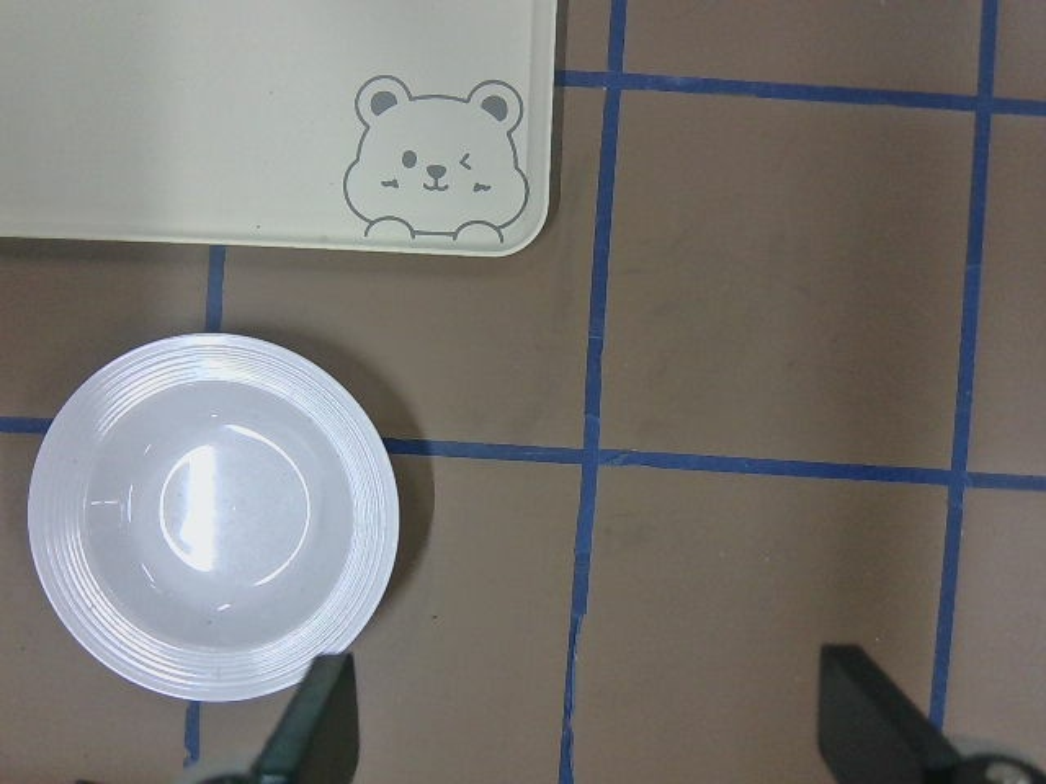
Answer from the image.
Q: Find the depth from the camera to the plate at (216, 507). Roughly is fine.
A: 48 centimeters
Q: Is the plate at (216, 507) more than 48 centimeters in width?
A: No
